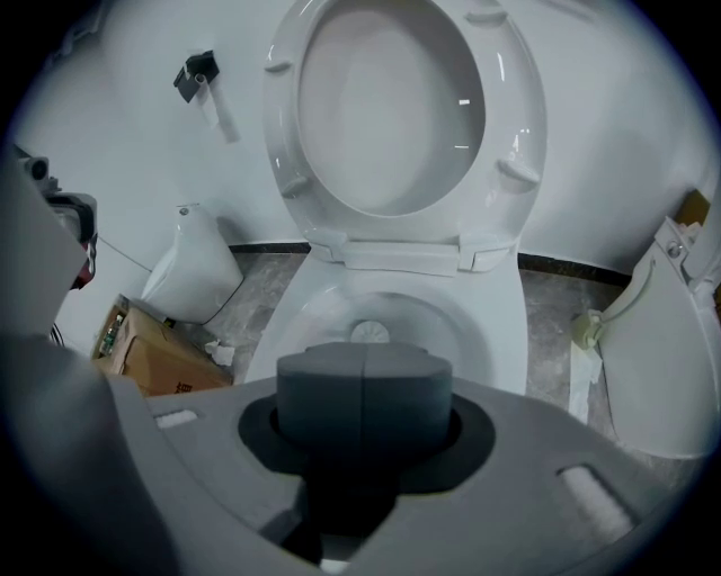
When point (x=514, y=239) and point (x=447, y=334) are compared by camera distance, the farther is point (x=447, y=334).
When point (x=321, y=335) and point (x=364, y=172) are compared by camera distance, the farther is point (x=321, y=335).
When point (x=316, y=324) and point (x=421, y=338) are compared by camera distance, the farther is point (x=421, y=338).
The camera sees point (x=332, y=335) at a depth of 32.1 centimeters.
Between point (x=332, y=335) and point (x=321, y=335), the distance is 2.8 centimeters.
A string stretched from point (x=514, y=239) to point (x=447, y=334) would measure 19.6 centimeters.
